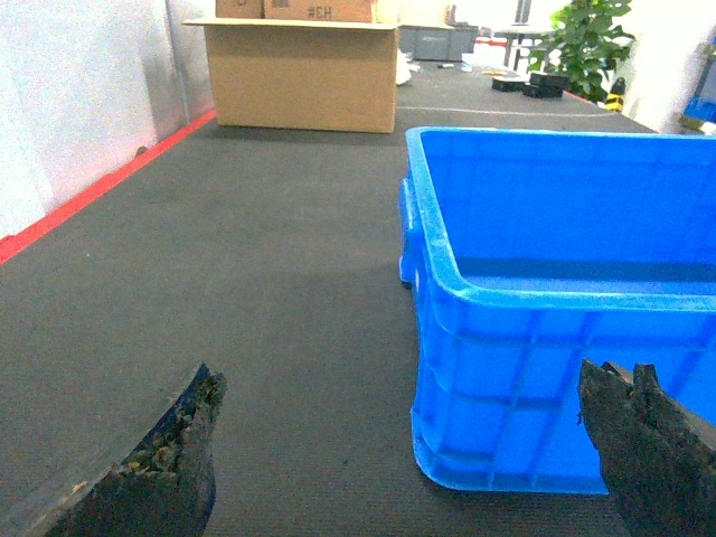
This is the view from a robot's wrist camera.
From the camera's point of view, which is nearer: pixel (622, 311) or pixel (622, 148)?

pixel (622, 311)

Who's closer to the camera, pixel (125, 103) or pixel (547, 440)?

pixel (547, 440)

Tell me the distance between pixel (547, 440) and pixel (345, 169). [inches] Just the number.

28.2

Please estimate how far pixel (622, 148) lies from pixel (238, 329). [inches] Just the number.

17.8

